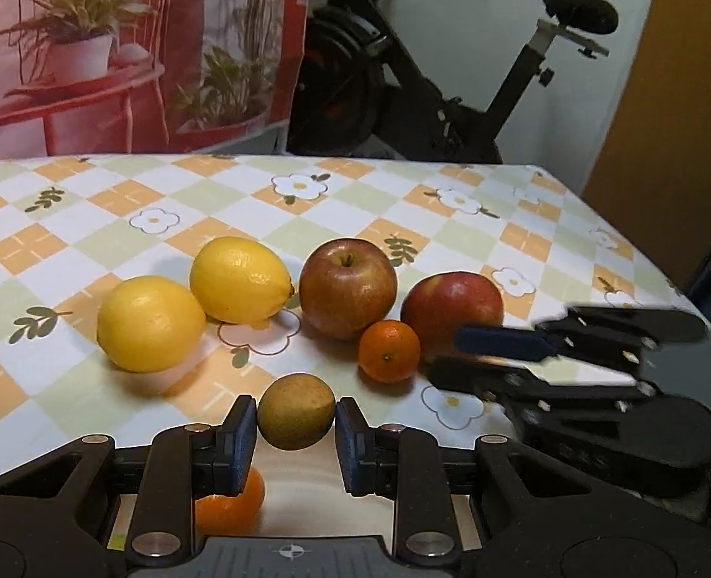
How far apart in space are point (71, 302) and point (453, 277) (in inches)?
10.12

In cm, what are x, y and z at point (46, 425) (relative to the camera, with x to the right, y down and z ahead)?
(-16.6, 7.5, 20.5)

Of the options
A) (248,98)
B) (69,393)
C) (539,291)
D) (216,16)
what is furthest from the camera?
(248,98)

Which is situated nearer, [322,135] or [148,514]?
[148,514]

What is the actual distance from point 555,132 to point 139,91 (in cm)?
120.8

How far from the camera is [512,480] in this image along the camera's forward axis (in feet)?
0.26

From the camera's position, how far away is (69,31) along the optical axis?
0.63m

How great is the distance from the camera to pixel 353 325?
0.28 metres

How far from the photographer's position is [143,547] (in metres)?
0.05

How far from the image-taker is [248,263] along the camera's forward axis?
10.80 inches

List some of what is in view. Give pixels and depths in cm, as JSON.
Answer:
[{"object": "small brownish-green fruit", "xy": [296, 419], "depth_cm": 14.4}, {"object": "printed backdrop", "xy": [54, 2], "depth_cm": 56.3}, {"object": "exercise bike", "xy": [414, 97], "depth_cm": 125.2}]

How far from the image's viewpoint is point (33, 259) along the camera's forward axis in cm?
29.9

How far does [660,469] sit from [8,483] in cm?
19.4

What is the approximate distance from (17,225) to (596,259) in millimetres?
589

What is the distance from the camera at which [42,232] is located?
0.33m

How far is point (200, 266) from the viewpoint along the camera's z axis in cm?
26.9

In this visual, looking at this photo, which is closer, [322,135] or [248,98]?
[248,98]

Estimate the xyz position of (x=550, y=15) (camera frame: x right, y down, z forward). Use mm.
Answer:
(509, -671, 940)
